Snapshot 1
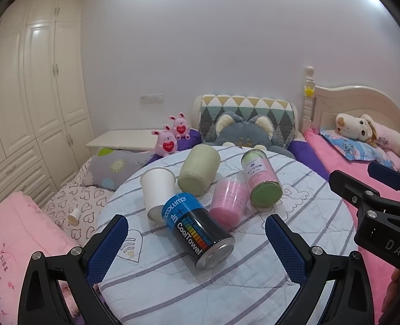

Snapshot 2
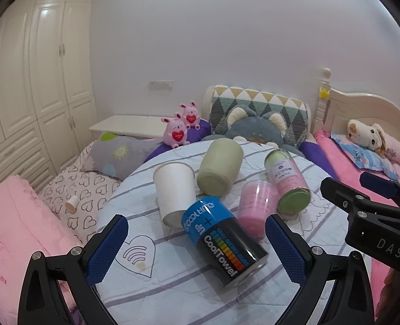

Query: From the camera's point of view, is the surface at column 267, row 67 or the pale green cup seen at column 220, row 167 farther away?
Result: That would be the surface at column 267, row 67.
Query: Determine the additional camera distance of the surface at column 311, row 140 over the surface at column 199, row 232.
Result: My estimate is 72.5 cm.
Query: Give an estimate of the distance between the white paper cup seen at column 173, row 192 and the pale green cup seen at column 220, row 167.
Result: roughly 9.5 cm
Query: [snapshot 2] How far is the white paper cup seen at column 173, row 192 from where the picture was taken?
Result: Approximately 22.7 cm.
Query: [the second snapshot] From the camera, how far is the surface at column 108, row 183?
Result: 93.1 cm, roughly.
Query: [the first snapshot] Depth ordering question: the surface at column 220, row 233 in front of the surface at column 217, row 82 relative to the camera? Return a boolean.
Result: True
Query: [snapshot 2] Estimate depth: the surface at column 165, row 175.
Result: Around 24.9 cm.
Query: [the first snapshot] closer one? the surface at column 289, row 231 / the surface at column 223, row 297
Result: The surface at column 289, row 231, by the look of it.
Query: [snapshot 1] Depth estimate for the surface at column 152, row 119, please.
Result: Looks like 145.4 cm.
